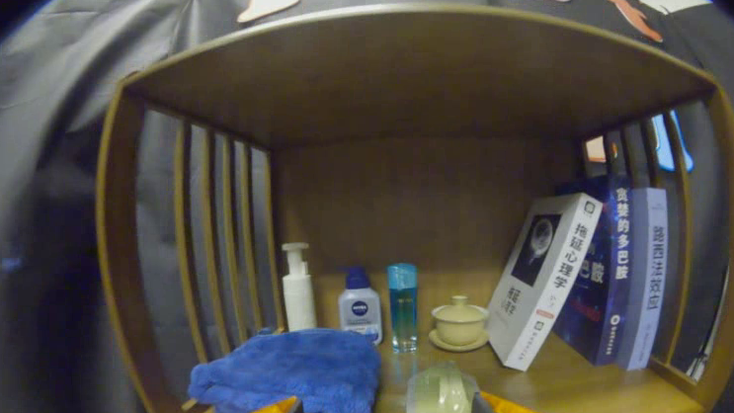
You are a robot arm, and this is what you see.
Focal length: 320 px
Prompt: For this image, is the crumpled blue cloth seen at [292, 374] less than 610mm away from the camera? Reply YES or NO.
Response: YES

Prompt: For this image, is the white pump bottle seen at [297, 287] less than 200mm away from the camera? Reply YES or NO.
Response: NO

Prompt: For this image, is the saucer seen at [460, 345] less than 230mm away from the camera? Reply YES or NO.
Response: NO

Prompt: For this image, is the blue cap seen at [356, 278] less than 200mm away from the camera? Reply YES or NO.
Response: NO

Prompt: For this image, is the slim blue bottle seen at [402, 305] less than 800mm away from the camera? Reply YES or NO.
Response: YES

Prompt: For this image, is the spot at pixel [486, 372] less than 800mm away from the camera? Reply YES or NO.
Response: YES

